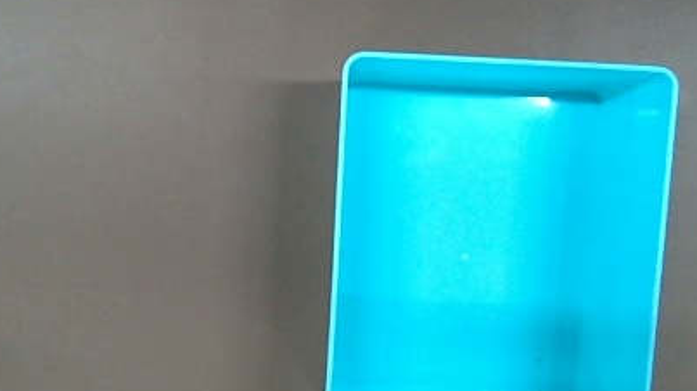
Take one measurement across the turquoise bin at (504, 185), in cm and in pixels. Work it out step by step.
Physical size ≈ 25.2 cm
Edges: (333, 266), (660, 283)
Apparent size = √((660 - 333)² + (283 - 266)²) = 327 px
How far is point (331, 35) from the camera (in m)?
0.574
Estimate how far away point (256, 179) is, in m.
0.585
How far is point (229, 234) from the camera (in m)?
0.589
